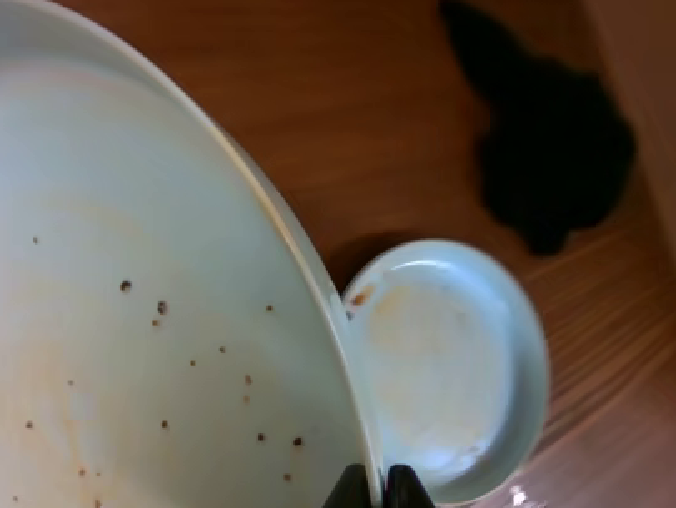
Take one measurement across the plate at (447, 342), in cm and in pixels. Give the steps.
Physical span ~ 18.7 cm
Opposite edges: (424, 241), (484, 494)
Span in pixels = sqrt((484 - 424)**2 + (494 - 241)**2) = 260 px
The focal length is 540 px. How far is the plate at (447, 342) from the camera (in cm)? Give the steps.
Distance from the camera = focal length * physical span / span in pixels = 540 * 18.7 / 260 = 38.8 cm
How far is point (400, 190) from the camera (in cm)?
41.6
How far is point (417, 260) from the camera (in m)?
0.398
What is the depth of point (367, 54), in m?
0.424
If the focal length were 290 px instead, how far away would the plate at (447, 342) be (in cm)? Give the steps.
Distance from the camera = focal length * physical span / span in pixels = 290 * 18.7 / 260 = 20.9 cm
